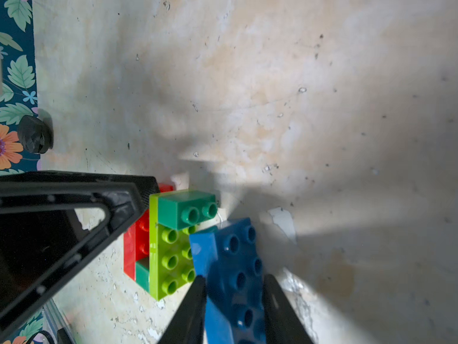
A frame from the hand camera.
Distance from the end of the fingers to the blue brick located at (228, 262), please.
0.012 meters.

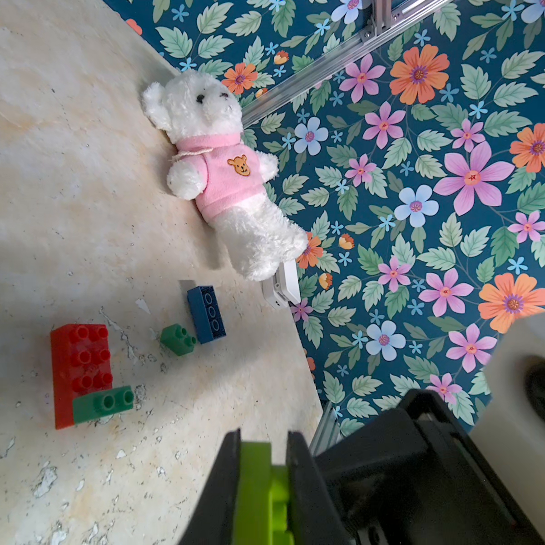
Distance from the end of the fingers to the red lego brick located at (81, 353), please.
0.175 meters.

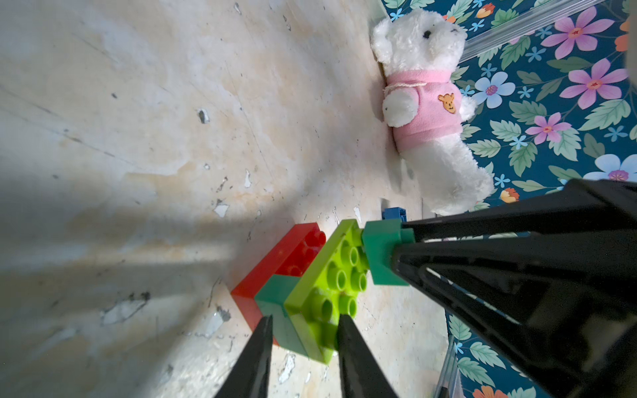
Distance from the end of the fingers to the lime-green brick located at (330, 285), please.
0.021 meters.

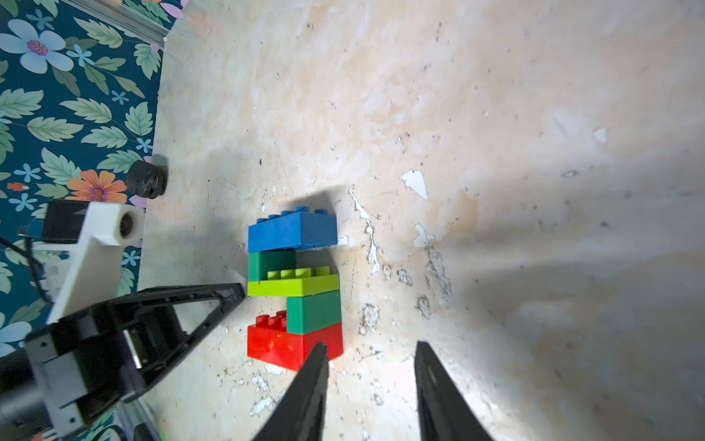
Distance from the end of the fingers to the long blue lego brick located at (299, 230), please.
0.077 meters.

